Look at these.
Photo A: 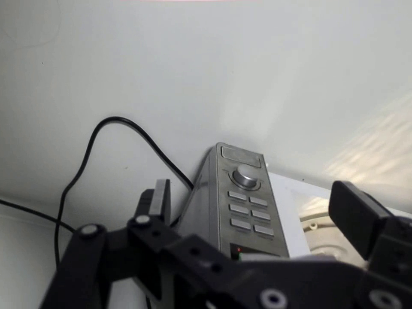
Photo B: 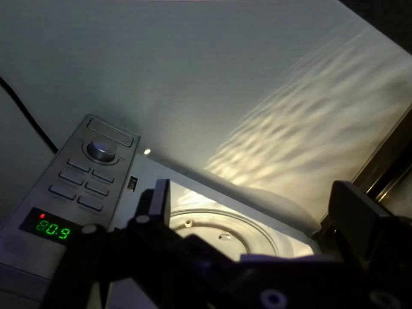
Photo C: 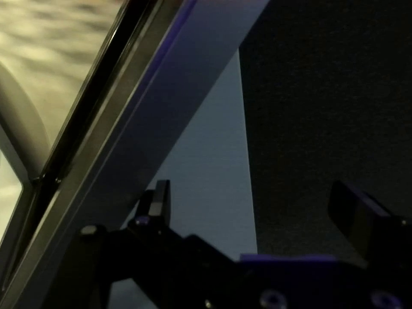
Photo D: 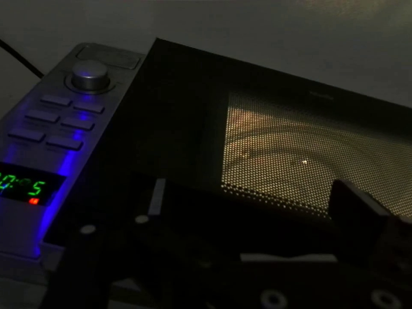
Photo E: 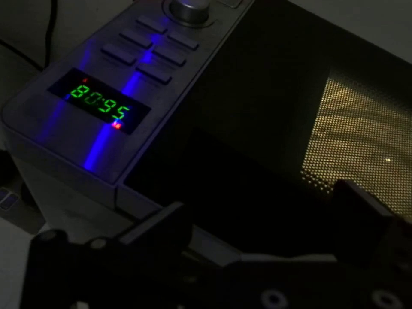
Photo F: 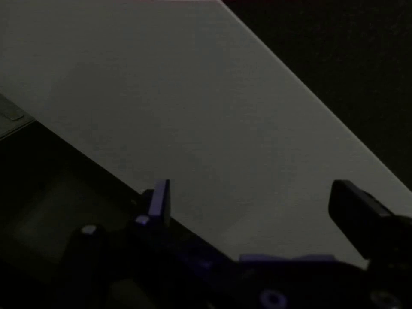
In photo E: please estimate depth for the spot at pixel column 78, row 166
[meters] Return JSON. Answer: {"estimate_m": 0.148}
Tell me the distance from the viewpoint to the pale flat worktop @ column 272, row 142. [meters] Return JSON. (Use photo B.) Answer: {"estimate_m": 0.446}
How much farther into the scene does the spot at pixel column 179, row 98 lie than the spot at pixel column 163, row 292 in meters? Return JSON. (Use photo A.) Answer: {"estimate_m": 0.320}
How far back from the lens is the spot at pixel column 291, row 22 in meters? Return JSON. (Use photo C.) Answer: {"estimate_m": 1.387}
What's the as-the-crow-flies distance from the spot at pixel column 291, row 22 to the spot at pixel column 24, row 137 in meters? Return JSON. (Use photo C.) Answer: {"estimate_m": 1.344}
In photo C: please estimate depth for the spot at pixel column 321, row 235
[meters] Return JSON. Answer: {"estimate_m": 2.249}
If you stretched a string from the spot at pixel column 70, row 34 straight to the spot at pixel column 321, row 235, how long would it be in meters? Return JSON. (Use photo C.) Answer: {"estimate_m": 2.303}
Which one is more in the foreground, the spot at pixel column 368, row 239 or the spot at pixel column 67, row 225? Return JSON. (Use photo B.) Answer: {"estimate": "spot at pixel column 368, row 239"}
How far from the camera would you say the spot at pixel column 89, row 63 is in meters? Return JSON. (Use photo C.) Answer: {"estimate_m": 0.336}
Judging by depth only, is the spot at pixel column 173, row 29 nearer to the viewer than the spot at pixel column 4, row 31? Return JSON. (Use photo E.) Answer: {"estimate": true}
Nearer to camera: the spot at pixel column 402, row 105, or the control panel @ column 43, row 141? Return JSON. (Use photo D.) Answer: {"estimate": "control panel @ column 43, row 141"}
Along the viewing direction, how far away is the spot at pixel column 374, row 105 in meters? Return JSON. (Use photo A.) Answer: {"estimate_m": 0.424}
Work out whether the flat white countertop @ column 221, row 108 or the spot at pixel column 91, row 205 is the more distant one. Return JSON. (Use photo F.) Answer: {"estimate": "flat white countertop @ column 221, row 108"}
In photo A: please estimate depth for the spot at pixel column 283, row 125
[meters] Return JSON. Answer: {"estimate_m": 0.442}
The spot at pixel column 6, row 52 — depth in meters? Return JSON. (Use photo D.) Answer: {"estimate_m": 0.349}
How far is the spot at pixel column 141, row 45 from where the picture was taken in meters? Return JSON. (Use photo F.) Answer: {"estimate_m": 0.373}
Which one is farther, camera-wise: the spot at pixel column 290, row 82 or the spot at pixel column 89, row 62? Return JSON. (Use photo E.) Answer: {"estimate": "spot at pixel column 290, row 82"}
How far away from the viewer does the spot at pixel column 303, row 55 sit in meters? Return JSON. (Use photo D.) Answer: {"estimate_m": 0.322}
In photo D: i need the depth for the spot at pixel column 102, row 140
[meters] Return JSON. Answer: {"estimate_m": 0.214}
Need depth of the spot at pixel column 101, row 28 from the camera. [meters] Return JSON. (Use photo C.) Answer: {"estimate_m": 0.322}
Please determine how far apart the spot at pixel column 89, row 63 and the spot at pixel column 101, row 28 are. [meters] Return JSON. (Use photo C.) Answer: {"estimate_m": 0.042}
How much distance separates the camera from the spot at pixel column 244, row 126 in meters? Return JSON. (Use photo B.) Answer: {"estimate_m": 0.429}
